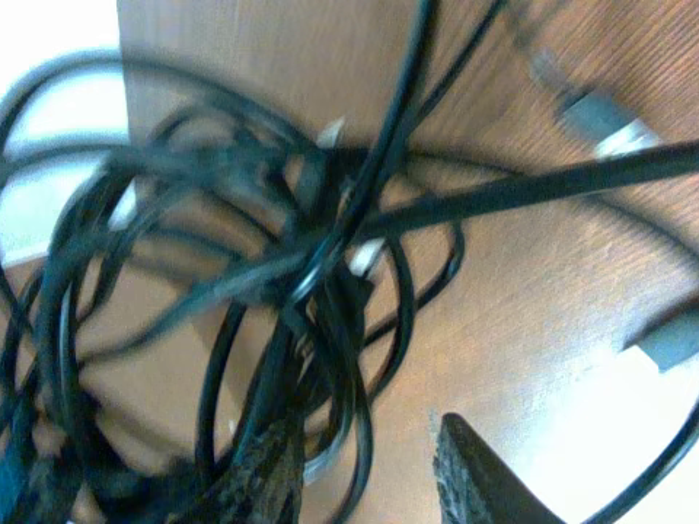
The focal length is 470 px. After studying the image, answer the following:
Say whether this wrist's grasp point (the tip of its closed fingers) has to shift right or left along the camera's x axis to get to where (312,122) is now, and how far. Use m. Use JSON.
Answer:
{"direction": "left", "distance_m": 0.029}

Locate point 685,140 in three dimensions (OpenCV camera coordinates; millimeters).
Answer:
(104, -38, 139)

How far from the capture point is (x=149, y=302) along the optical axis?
2.642 feet

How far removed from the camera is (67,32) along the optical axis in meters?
0.53

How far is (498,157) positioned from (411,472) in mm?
289

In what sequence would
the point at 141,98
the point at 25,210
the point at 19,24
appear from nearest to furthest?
the point at 19,24 → the point at 141,98 → the point at 25,210

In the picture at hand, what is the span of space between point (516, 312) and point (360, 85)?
14.6 cm

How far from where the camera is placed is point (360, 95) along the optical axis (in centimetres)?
26.1

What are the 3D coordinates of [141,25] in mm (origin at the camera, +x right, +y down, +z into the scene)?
(-224, -256, 519)

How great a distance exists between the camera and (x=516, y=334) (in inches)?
9.07

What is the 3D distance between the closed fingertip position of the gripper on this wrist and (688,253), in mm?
127

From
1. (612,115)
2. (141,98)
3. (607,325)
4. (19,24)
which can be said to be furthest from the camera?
(141,98)

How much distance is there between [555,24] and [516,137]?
0.144 feet

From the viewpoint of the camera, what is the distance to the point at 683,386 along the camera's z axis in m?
0.17

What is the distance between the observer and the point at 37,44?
20.62 inches

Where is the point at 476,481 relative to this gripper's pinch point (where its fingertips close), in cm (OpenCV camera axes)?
(1.3, -0.4, -2.9)

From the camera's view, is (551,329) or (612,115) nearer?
(612,115)

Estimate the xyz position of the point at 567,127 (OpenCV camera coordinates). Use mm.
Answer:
(80, -50, 169)

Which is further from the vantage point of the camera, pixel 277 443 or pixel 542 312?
pixel 542 312

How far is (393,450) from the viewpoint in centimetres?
39.9

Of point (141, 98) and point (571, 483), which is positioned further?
point (141, 98)

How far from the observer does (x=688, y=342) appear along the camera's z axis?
0.16 metres

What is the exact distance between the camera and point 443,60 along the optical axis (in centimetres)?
20.4

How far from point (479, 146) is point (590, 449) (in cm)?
15.2

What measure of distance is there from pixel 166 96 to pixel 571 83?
1.558 ft

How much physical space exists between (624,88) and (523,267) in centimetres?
8.6

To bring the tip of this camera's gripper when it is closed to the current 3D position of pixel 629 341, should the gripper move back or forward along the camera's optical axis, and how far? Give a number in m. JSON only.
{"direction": "forward", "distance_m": 0.086}
